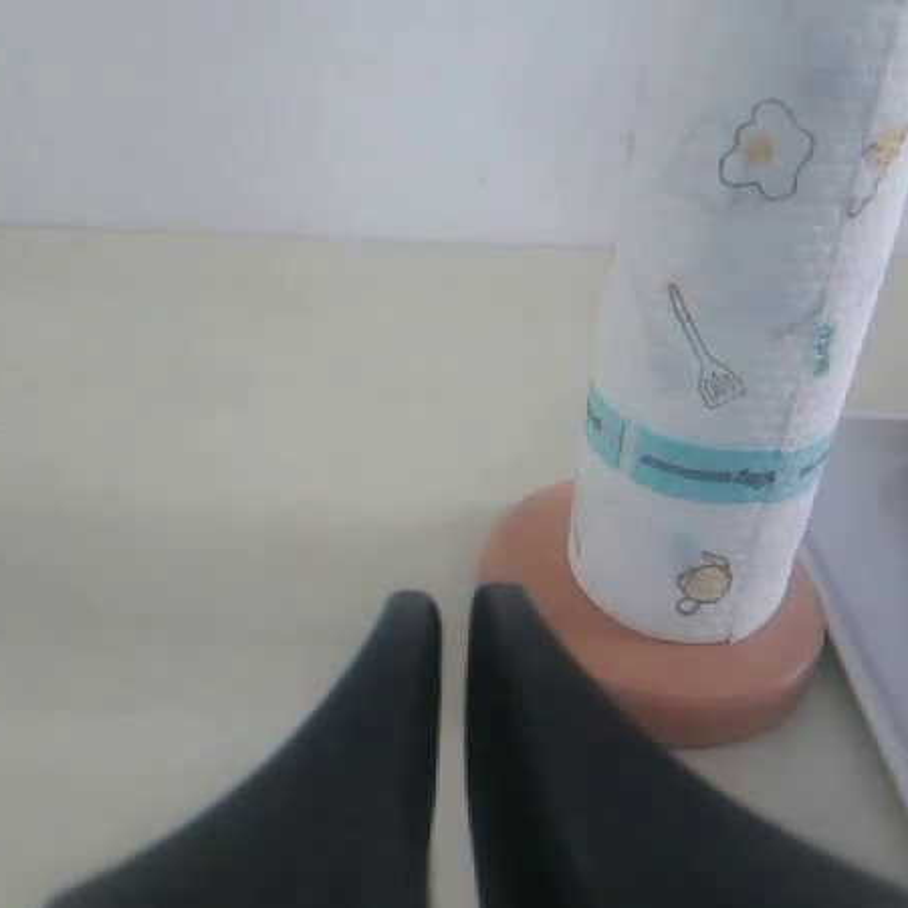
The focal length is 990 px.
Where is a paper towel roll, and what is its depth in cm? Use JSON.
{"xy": [783, 111], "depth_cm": 22.7}
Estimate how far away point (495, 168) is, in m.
0.658
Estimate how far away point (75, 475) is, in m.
0.445
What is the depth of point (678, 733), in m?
0.338
